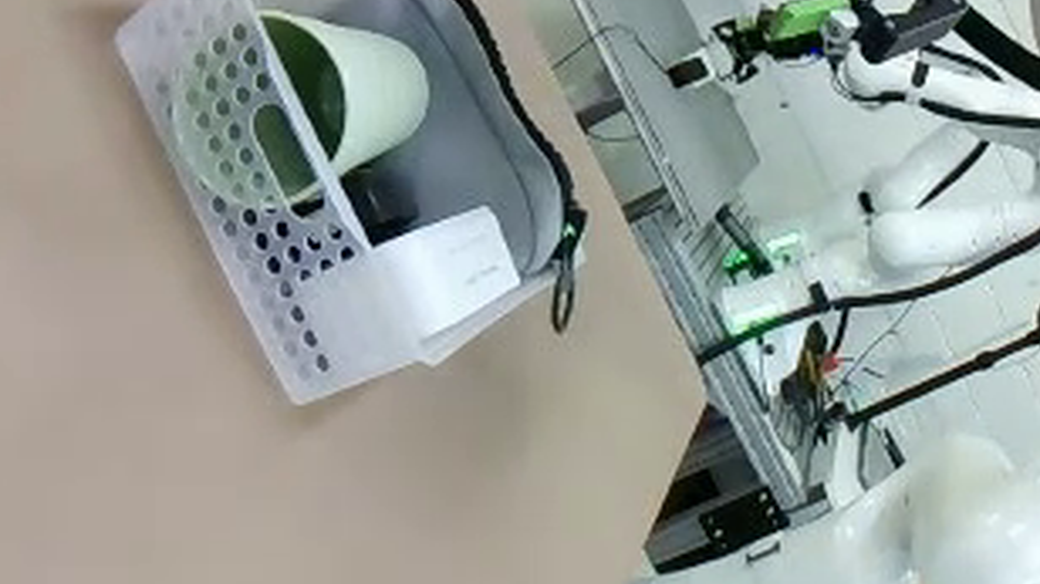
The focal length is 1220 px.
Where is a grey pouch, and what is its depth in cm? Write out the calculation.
Position in the image: (477, 150)
Edges: (395, 198), (530, 122)
Size in the image = √((530 - 395)² + (198 - 122)²) = 155 px
Actual size ≈ 8.9 cm
Depth = focal length · actual size / size in the image = 1220 · 8.9 / 155 = 70.1 cm
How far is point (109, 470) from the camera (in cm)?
40.5
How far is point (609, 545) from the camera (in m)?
0.817
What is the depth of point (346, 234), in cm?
49.6
